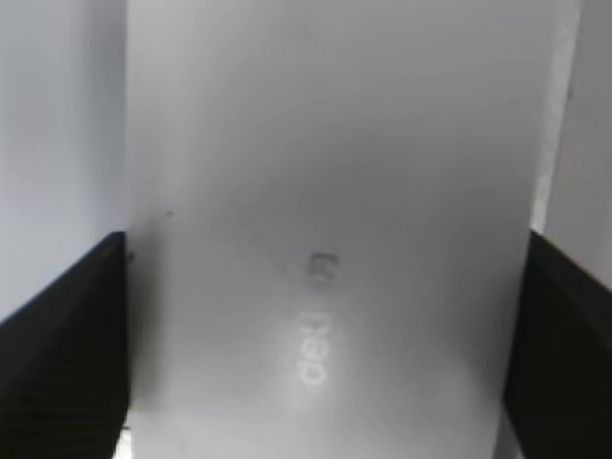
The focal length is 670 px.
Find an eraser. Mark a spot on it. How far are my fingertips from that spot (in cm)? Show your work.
Where the fingertips would meet: at (315, 272), depth ≈ 12.1 cm
Eraser: at (339, 32), depth ≈ 9.7 cm
Ahead = object depth - fingertip depth = 9.7 - 12.1 = -2.4 cm
Right of the fingertips ≈ 0.4 cm
Down from the fingertips ≈ -4.0 cm
Straight-line distance = √(ahead² + right² + down²) = √((-2.4)² + 0.4² + (-4.0)²) = 4.7 cm
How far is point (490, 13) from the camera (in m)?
0.10
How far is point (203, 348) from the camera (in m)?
0.10
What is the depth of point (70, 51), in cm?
14.1
